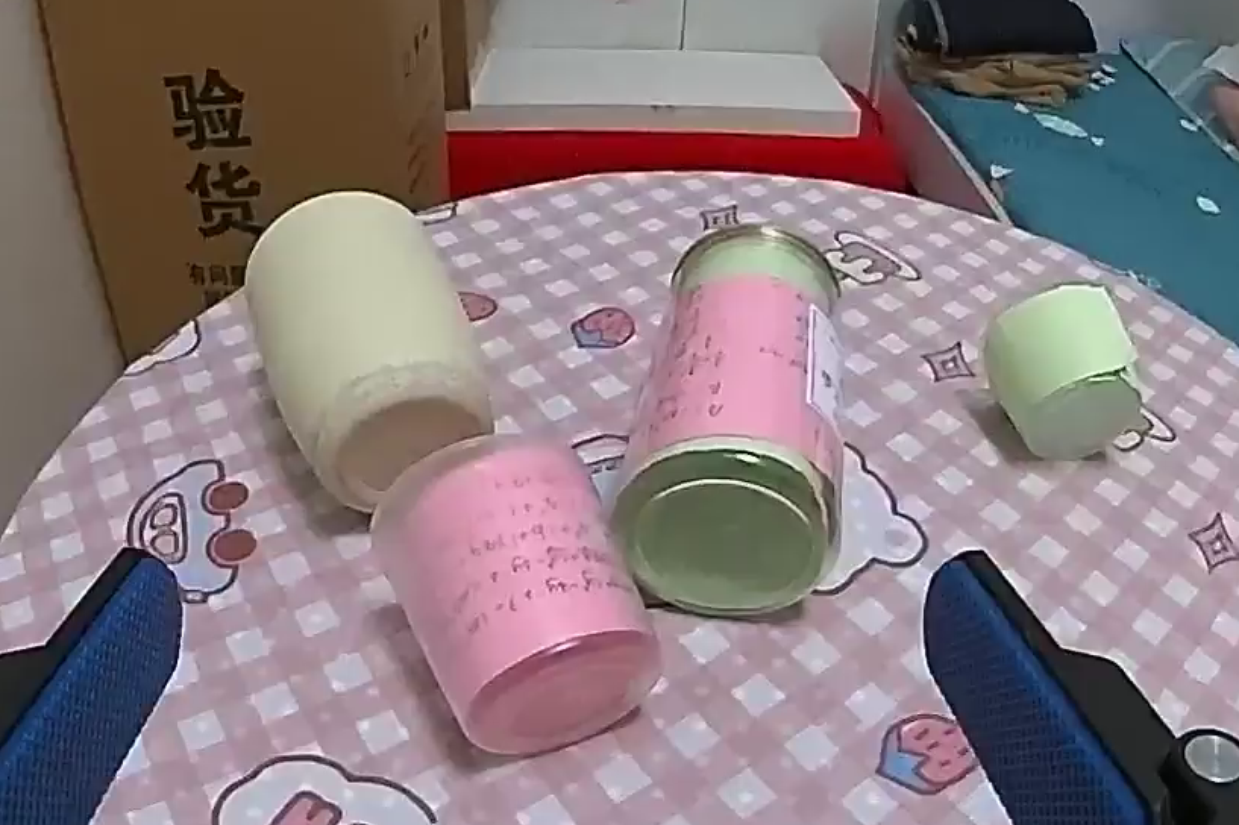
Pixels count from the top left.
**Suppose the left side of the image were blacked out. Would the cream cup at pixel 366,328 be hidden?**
yes

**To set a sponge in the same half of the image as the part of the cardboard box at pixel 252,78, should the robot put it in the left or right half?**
left

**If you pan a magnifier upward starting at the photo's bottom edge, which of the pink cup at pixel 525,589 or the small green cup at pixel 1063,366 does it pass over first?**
the pink cup

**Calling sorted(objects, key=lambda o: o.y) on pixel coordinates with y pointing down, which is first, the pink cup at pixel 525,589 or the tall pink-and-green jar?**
the tall pink-and-green jar

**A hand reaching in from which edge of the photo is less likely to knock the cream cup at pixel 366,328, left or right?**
right

